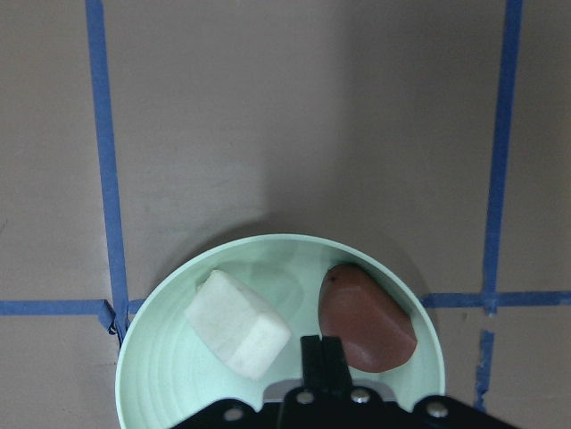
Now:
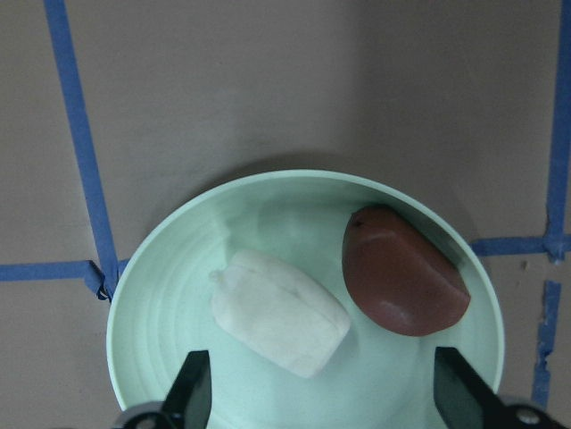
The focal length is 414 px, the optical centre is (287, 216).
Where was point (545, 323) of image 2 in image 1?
[481, 365]
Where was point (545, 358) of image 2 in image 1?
[482, 396]
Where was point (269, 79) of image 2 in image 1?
[267, 160]
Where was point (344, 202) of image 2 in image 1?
[322, 259]
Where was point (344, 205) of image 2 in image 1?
[322, 261]
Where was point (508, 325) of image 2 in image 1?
[452, 367]
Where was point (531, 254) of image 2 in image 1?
[470, 307]
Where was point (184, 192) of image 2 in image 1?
[191, 245]
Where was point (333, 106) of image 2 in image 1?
[316, 184]
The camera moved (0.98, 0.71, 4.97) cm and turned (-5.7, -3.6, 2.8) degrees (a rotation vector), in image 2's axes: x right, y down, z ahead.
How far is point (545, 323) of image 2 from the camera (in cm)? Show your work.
Same point in image 1: (481, 365)
Lens distortion: small
With the camera's turn undone = (481, 365) rotated by (5.7, 3.6, -2.8) degrees = (514, 314)
Parallax in x = 514 - 545 = -31 px
Pixels from centre = 514 - 287 = 227 px
Depth = (focal length * move right - pixels from centre * move ahead) / parallax = (414 * 0.98 - 227 * 4.97) / (-31) = (405.72 - 1128.19) / (-31) = -722.47 / (-31) = 23.3 cm
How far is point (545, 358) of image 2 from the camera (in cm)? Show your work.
Same point in image 1: (482, 396)
Lens distortion: small
With the camera's turn undone = (482, 396) rotated by (5.7, 3.6, -2.8) degrees = (515, 344)
Parallax in x = 515 - 545 = -30 px
Pixels from centre = 515 - 287 = 228 px
Depth = (focal length * move right - pixels from centre * move ahead) / parallax = (414 * 0.98 - 228 * 4.97) / (-30) = (405.72 - 1133.16) / (-30) = -727.44 / (-30) = 24.2 cm
